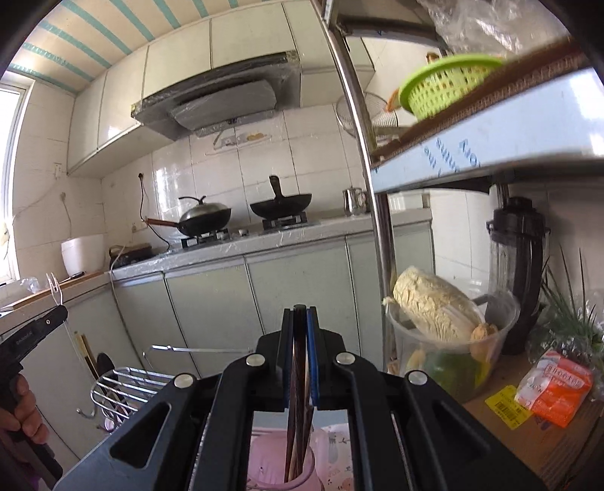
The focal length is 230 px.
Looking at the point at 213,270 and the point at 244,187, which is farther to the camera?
the point at 244,187

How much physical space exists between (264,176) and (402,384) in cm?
144.3

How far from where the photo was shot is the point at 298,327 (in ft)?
0.39

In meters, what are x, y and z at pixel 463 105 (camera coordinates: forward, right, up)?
(0.116, 0.125, 0.116)

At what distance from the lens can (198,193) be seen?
54.56 inches

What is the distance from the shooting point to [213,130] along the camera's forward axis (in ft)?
4.25

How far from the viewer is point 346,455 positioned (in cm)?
25.0

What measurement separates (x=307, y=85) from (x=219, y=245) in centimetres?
96.7

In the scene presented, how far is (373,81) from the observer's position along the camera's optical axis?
0.96 meters

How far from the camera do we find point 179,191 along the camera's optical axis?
4.522ft

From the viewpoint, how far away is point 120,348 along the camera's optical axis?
0.86 meters

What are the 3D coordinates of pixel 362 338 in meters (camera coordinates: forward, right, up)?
(0.952, 0.268, -0.357)

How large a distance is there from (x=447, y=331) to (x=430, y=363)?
0.198 feet

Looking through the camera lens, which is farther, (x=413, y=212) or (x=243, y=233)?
(x=243, y=233)

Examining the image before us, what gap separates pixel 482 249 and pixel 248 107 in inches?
54.66

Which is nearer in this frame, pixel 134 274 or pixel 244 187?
pixel 134 274

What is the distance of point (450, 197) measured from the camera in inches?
26.91
